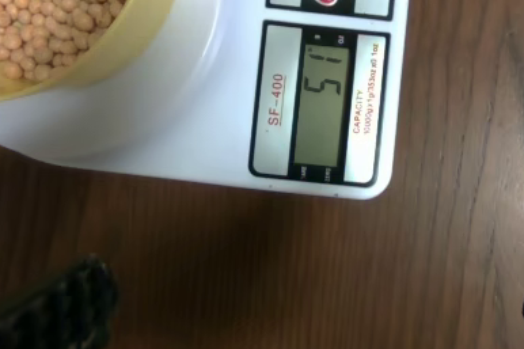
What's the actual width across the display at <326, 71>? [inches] 0.8
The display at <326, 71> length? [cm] 5.2
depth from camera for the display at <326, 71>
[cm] 19.6
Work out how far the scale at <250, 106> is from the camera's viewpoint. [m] 0.194
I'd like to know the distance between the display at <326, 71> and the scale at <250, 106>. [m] 0.037
